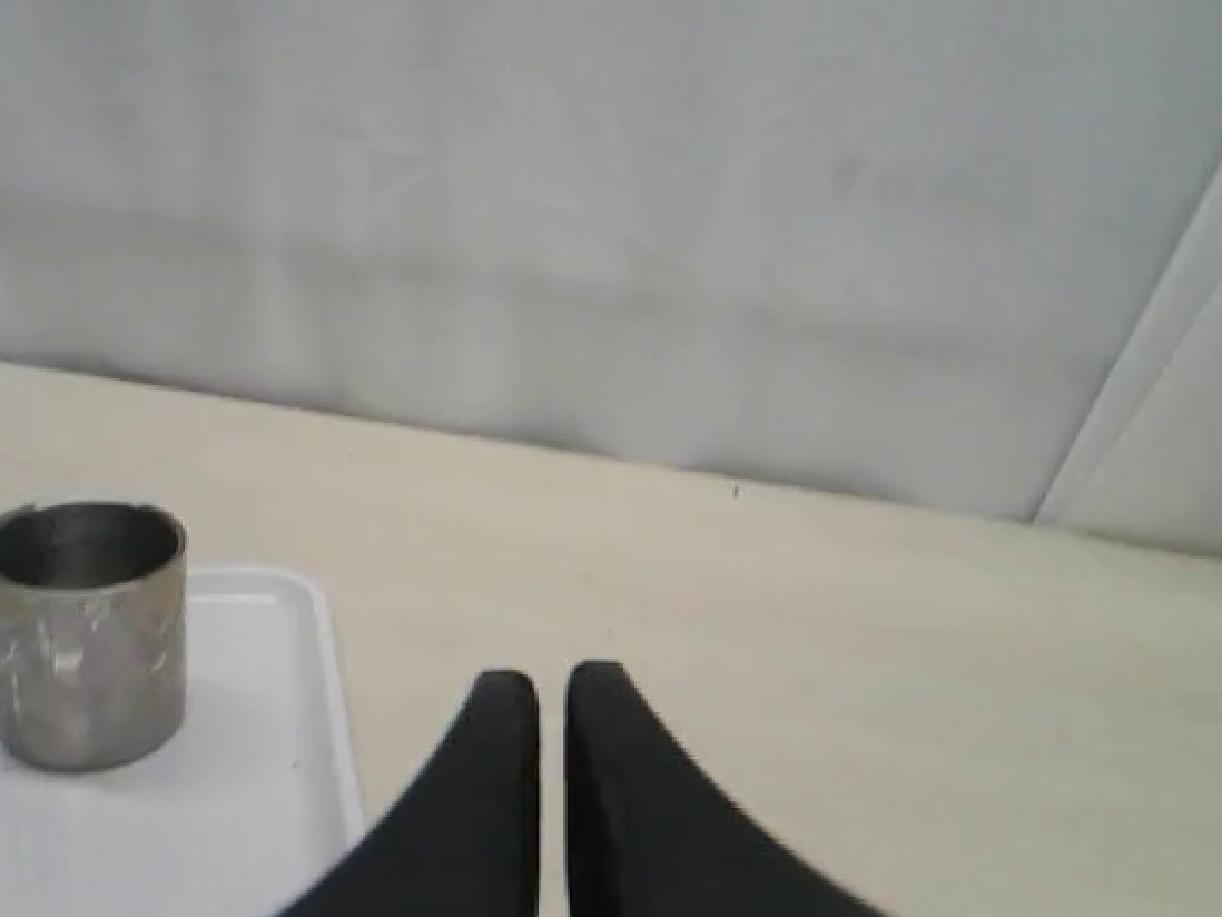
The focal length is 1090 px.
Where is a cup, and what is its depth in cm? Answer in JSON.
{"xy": [83, 635], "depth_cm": 38.7}
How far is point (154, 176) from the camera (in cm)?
70.4
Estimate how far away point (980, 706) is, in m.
0.535
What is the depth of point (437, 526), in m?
0.625
